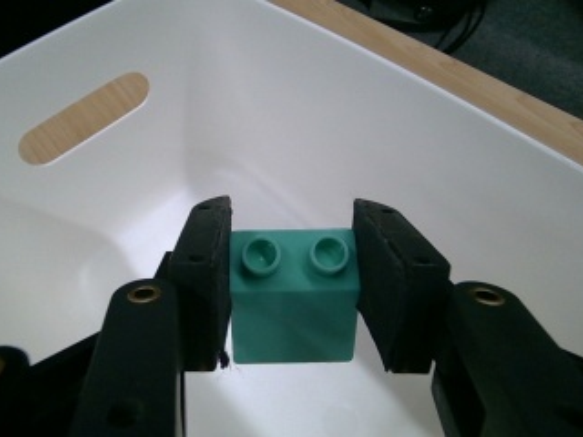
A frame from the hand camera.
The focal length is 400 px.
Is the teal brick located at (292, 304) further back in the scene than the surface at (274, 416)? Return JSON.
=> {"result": false}
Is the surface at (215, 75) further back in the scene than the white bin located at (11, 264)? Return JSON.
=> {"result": true}
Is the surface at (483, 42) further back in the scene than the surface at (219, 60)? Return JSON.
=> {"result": true}
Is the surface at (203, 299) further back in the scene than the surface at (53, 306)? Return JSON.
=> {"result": false}
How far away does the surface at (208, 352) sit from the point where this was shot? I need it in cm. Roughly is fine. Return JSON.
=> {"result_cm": 8}
